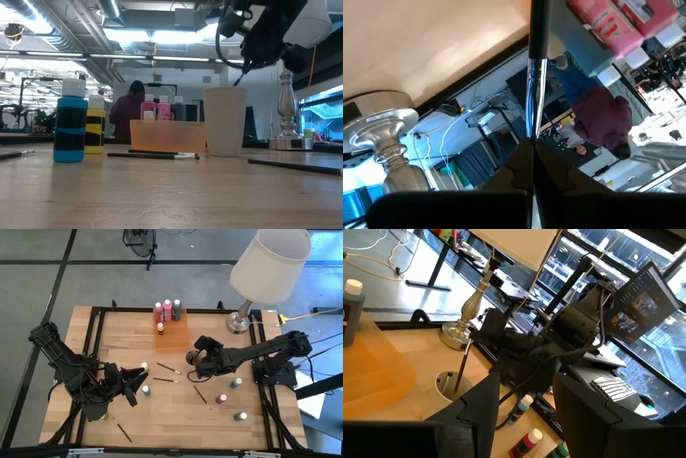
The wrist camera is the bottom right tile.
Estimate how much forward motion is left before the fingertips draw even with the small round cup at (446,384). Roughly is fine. 0.29 m
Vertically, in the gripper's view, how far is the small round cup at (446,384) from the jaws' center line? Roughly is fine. down 0.17 m
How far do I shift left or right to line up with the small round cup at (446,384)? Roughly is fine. left 0.14 m
